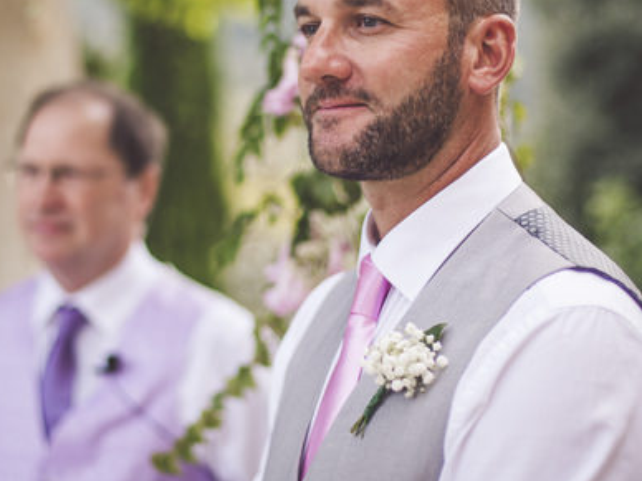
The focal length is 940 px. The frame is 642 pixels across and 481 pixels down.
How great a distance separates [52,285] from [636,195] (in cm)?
984

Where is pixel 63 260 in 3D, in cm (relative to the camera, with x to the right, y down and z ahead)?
(-70, 6, 254)

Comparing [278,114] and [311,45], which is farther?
[278,114]

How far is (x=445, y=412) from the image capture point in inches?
48.5

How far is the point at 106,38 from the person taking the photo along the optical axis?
358 inches

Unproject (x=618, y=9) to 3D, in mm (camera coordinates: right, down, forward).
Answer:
(3484, -2737, 11357)

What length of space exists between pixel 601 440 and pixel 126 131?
189 cm

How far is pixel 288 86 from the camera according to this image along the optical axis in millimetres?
1802

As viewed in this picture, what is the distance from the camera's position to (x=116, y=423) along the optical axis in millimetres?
2386

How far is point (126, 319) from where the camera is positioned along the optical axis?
8.38ft

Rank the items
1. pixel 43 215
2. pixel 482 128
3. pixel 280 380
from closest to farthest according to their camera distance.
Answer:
1. pixel 482 128
2. pixel 280 380
3. pixel 43 215

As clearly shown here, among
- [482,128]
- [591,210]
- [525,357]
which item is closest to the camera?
[525,357]

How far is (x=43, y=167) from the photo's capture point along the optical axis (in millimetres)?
2577

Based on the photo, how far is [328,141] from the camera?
1376mm

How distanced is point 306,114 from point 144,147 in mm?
1451

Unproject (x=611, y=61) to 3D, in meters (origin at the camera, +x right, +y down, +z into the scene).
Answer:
(3.46, -2.15, 11.58)

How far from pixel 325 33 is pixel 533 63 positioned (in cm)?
1223

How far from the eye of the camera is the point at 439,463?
1.23 meters

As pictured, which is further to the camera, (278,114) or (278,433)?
(278,114)

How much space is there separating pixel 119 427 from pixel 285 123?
3.19ft

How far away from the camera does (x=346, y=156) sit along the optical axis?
1368 mm

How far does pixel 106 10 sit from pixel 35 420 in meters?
7.36

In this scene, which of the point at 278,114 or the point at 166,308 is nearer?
the point at 278,114
